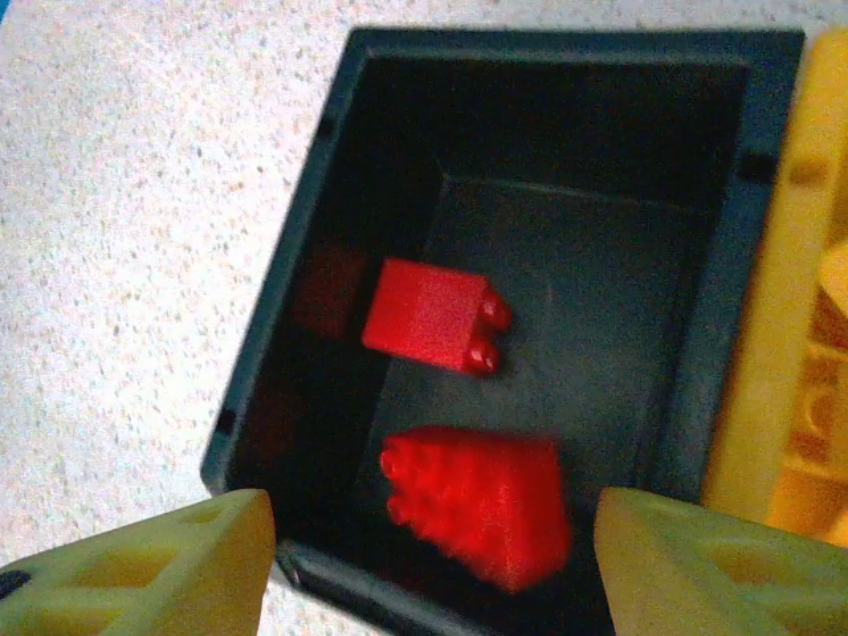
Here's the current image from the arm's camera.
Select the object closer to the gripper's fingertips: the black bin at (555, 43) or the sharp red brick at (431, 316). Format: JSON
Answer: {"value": "sharp red brick"}
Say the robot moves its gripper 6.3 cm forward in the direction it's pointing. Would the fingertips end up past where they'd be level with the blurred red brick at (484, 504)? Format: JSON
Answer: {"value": true}
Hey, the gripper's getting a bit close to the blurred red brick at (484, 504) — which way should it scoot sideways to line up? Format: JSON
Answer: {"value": "right"}
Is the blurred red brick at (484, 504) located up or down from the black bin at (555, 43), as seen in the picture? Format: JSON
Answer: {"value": "down"}
